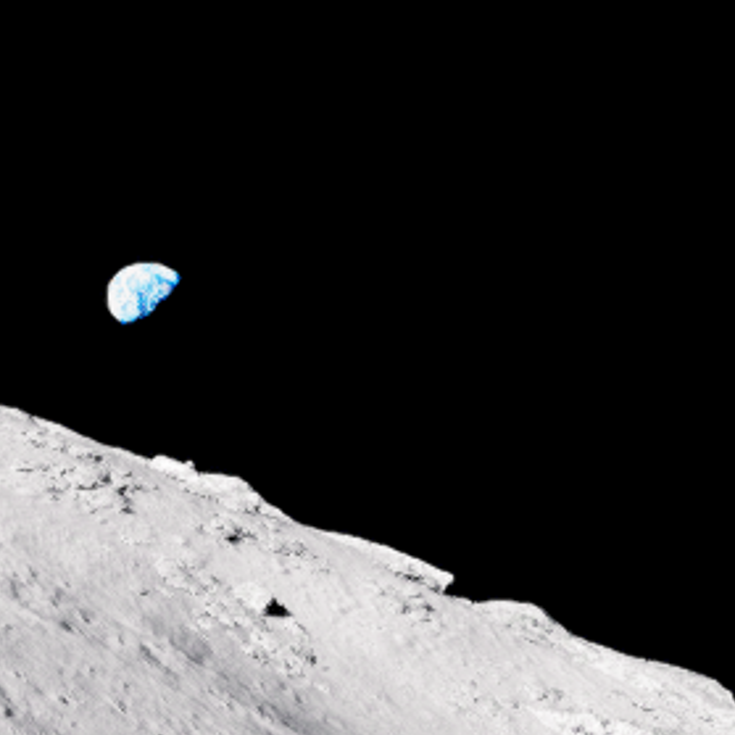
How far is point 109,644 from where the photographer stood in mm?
31386

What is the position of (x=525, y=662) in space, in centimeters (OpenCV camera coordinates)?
(1089, 2047, 5455)

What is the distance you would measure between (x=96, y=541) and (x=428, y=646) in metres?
20.6

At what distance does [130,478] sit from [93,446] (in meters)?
13.9

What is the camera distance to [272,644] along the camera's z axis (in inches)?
1617

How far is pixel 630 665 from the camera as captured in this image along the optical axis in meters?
62.8

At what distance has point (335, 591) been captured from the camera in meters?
52.8

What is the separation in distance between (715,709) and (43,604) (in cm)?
4891

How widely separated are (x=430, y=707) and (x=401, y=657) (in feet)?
17.1

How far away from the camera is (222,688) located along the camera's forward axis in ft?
106

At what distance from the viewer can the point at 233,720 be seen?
1117 inches

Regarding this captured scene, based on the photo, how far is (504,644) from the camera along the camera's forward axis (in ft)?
185

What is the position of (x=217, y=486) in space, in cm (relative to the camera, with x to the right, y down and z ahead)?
(-1239, 1062, 7142)

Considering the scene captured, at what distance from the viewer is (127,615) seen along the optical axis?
122 ft

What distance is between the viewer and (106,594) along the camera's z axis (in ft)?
127

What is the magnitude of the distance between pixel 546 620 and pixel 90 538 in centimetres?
3841

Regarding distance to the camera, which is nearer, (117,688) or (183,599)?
(117,688)

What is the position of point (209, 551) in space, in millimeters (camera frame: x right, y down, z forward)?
(-9237, 11358, 49821)

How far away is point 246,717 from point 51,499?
2302 cm
